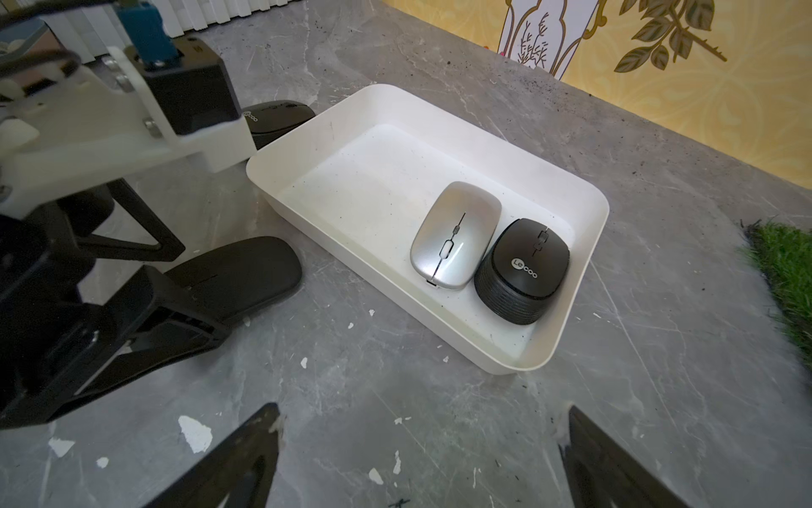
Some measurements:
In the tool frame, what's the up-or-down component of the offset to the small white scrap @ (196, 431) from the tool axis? down: 0.076 m
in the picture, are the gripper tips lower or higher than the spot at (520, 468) higher
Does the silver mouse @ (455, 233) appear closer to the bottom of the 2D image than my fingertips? no
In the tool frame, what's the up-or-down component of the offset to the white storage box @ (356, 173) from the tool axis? up: 0.024 m
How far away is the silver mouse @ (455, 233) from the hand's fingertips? 0.163 m
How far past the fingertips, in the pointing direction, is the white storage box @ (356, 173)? 0.247 m
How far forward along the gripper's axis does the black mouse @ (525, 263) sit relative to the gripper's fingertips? 0.128 m
